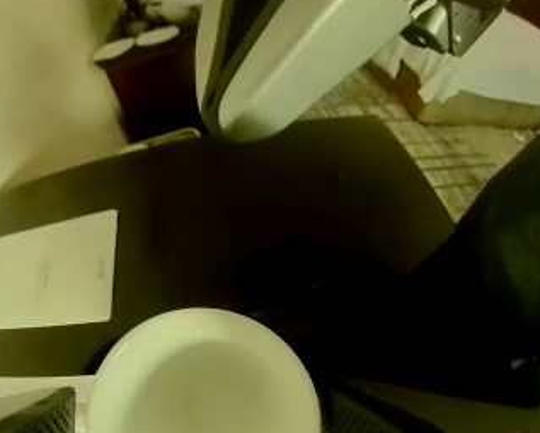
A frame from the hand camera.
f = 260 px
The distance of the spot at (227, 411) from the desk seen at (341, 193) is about 21 cm.
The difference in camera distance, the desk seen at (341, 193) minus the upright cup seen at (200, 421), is 17 cm.
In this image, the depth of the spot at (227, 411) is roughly 9 cm.
